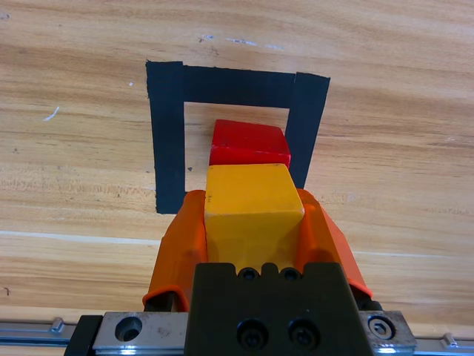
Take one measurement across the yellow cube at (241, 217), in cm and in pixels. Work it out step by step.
Physical size ~ 3.9 cm
Endpoints: (204, 218), (303, 216)
Size in pixels = sqrt((303 - 204)**2 + (218 - 216)**2) = 99 px
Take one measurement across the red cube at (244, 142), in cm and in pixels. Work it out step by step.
Physical size ~ 3.9 cm
Endpoints: (211, 142), (286, 144)
Size in pixels = sqrt((286 - 211)**2 + (144 - 142)**2) = 75 px
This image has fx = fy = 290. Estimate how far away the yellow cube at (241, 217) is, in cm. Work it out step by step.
Distance = focal length * physical size / size in pixels = 290 * 3.9 / 99 = 11.4 cm
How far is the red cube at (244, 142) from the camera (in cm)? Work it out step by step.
Distance = focal length * physical size / size in pixels = 290 * 3.9 / 75 = 15.1 cm
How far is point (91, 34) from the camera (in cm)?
15.0
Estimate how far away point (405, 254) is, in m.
0.236
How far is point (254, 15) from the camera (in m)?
0.147
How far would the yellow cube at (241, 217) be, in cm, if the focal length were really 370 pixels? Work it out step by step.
Distance = focal length * physical size / size in pixels = 370 * 3.9 / 99 = 14.6 cm
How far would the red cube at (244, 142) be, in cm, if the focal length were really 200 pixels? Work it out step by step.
Distance = focal length * physical size / size in pixels = 200 * 3.9 / 75 = 10.4 cm
